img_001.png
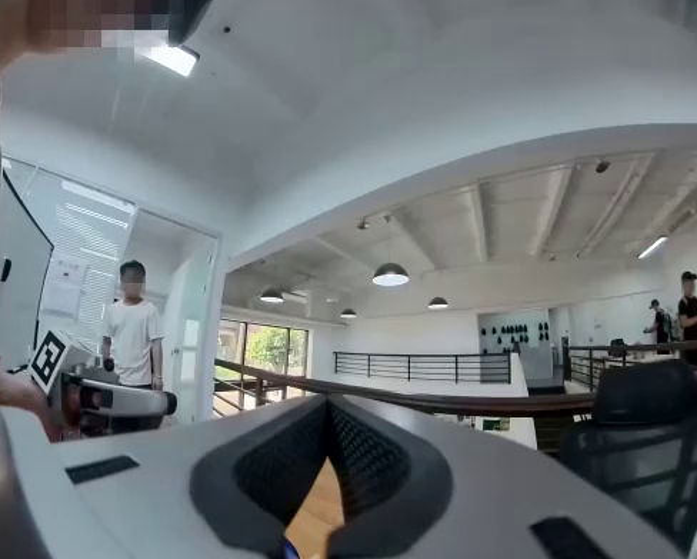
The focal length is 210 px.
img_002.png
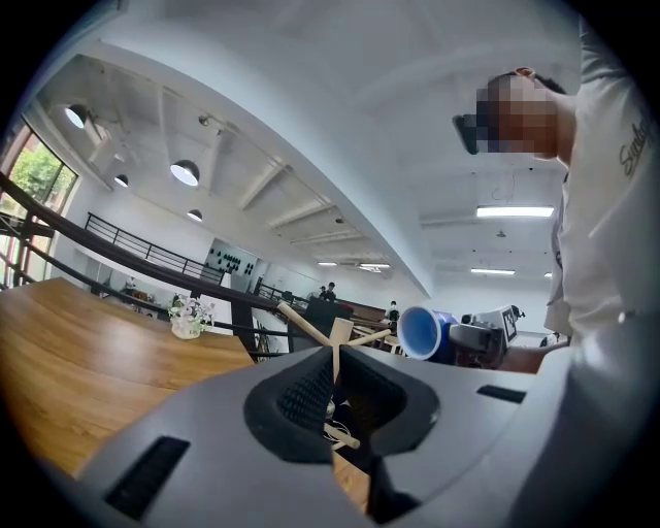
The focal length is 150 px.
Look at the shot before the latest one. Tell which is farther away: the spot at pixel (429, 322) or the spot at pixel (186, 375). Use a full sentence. Of the spot at pixel (429, 322) and the spot at pixel (186, 375), the one farther from the camera is the spot at pixel (429, 322).
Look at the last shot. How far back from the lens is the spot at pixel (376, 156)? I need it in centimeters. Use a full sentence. The picture puts the spot at pixel (376, 156) at a depth of 192 cm.
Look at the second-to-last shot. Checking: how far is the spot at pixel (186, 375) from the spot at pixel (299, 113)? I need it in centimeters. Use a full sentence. Taking depth into account, the spot at pixel (186, 375) and the spot at pixel (299, 113) are 314 cm apart.
